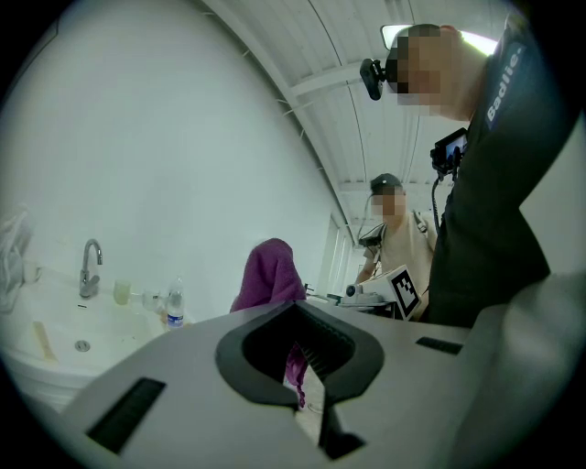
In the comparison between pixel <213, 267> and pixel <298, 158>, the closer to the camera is pixel <213, 267>.
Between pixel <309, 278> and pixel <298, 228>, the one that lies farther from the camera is pixel <309, 278>.
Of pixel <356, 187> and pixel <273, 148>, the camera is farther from pixel <356, 187>.
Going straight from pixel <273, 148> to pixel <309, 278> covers 6.3 ft.
